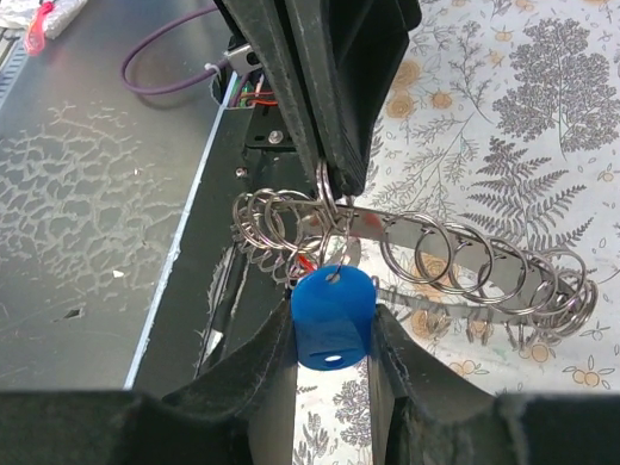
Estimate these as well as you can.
In the comparison between the spot at pixel (508, 0) and the spot at pixel (618, 55), the closer to the camera is the spot at pixel (618, 55).
Along the camera's viewing axis, the spot at pixel (577, 23) is 43.5 cm out.
From the camera's viewpoint, the farther of the spot at pixel (172, 366) and the spot at pixel (5, 334) is the spot at pixel (5, 334).
The segment joining the spot at pixel (577, 23) and the spot at pixel (5, 334) has a length of 63.4 cm.
The spot at pixel (107, 85) lies at roughly 59.9 cm from the camera.
